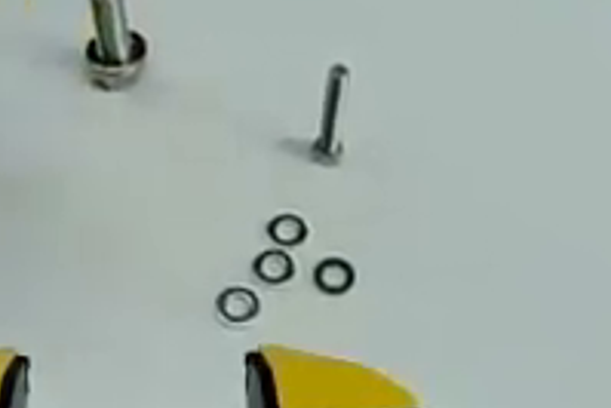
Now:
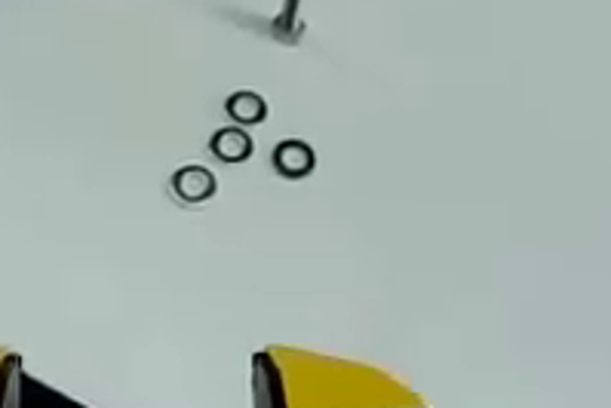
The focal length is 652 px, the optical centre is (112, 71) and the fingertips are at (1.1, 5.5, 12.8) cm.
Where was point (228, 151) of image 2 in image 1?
[271, 273]
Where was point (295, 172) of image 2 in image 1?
[336, 289]
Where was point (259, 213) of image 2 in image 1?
[302, 329]
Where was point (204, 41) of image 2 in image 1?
[244, 167]
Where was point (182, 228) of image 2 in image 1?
[226, 347]
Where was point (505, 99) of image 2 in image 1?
[540, 199]
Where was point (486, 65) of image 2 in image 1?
[521, 168]
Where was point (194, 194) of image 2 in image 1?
[239, 315]
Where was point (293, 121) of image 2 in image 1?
[332, 240]
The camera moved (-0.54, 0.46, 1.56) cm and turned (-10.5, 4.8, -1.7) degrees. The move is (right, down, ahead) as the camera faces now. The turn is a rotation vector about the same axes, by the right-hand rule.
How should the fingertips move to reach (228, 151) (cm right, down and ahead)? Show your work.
Match in image 1: (271, 273)
Lens distortion: too large to triangulate
Estimated depth ≈ 27.8 cm
Right of the camera = (x − centre x) × depth / focal length = (228 − 112) × 27.8 / 652 = 4.9 cm
Down from the camera = (y − centre y) × depth / focal length = (151 − 71) × 27.8 / 652 = 3.4 cm
Offset = (right, down, depth) − fingertips = (4.9, 3.4, 27.8) − (1.1, 5.5, 12.8) = (3.8, -2.1, 15.0) cm
Would the fingertips close on that exact spot? no
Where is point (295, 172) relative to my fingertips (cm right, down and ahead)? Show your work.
Match in image 1: (336, 289)
Lens distortion: too large to triangulate
Estimated depth ≈ 26.9 cm
Right of the camera ≈ 7.8 cm
Down from the camera ≈ 4.3 cm
Offset = (right, down, depth) − fingertips = (7.8, 4.3, 26.9) − (1.1, 5.5, 12.8) = (6.7, -1.2, 14.1) cm
Would the fingertips close on that exact spot? no
